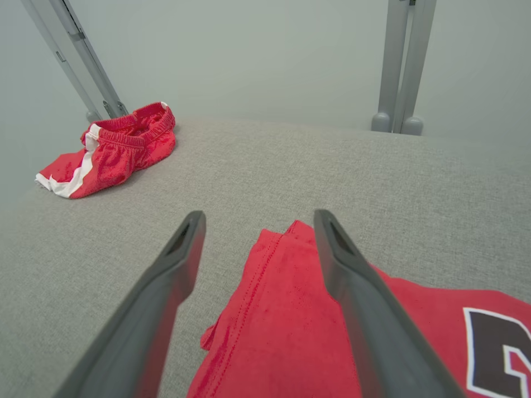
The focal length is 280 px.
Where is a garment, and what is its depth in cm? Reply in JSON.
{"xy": [128, 142], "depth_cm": 38.8}
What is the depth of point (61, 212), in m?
0.392
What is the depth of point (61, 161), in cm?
47.6
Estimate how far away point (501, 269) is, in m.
0.207
